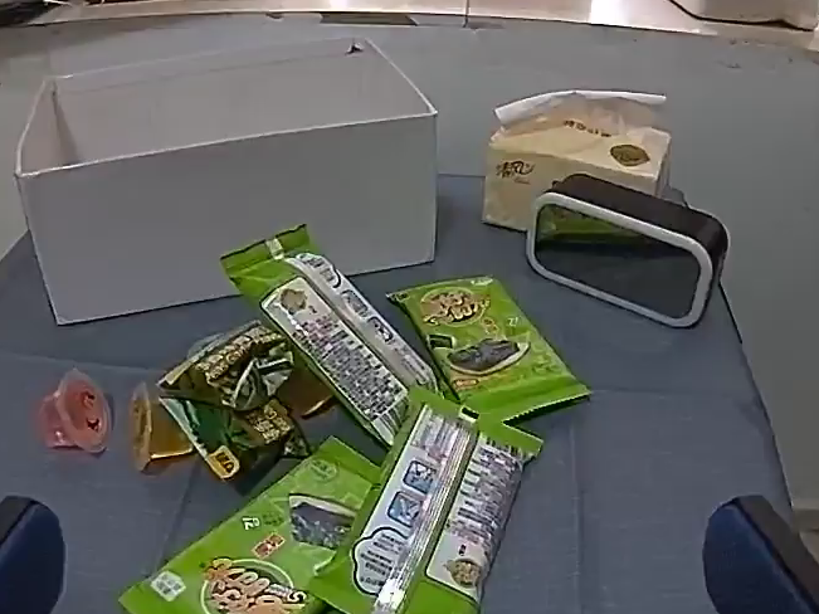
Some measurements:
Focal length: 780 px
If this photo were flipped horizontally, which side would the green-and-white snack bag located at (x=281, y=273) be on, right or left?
Right
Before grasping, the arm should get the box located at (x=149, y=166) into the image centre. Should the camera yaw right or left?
Left
